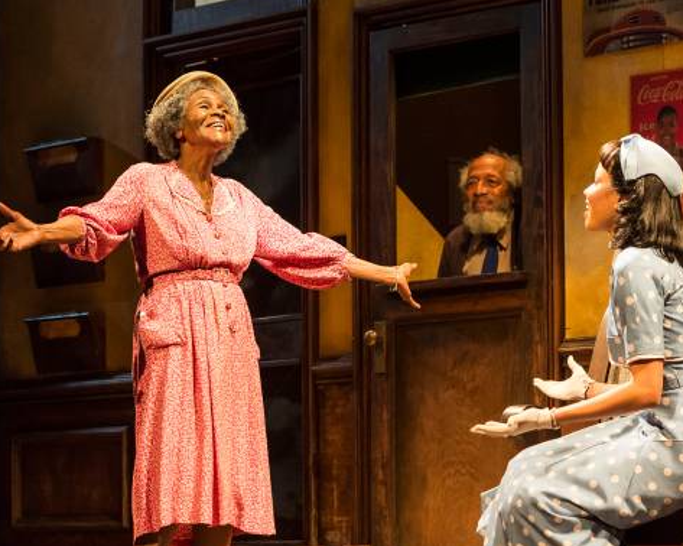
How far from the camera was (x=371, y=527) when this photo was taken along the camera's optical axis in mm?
6487

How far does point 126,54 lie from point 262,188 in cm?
83

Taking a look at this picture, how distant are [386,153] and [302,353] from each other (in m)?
0.84

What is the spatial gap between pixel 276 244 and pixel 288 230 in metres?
0.07

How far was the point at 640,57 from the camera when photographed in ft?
19.6

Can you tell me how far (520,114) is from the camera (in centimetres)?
629

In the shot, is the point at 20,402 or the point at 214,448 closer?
the point at 214,448

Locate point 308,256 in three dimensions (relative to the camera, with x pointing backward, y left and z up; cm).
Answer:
(-497, 9, 5)

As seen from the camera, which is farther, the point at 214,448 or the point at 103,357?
the point at 103,357

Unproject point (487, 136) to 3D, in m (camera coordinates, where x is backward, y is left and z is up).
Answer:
(-6.42, -0.51, 0.48)

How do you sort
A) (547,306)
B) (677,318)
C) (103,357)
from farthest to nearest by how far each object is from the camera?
(103,357) > (547,306) > (677,318)

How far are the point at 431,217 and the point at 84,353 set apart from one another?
1.73 meters

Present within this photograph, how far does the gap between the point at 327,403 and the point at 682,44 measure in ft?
6.24

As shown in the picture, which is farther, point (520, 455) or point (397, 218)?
point (397, 218)

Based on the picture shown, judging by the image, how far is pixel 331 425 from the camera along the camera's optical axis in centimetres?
675

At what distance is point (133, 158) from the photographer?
7.44 metres

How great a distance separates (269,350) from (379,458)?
0.81 m

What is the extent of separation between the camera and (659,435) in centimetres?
416

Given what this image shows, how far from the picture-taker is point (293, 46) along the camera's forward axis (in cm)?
702

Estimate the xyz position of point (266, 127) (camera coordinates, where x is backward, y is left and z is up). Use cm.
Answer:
(-728, 30, 58)

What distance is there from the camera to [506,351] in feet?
20.4

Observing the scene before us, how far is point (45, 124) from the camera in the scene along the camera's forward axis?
777cm

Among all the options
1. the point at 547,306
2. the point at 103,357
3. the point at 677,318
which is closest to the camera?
the point at 677,318
